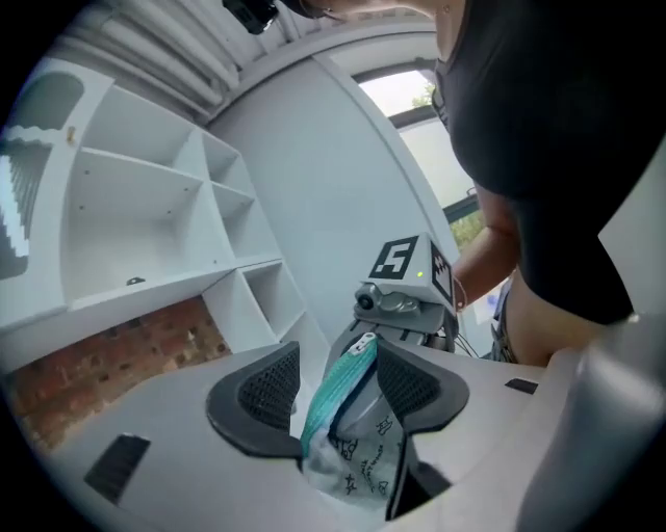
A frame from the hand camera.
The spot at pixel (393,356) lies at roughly 7.2 cm from the camera.
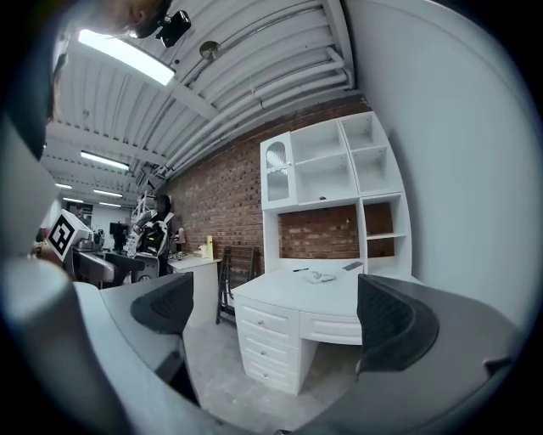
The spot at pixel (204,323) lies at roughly 116.8 cm from the camera.
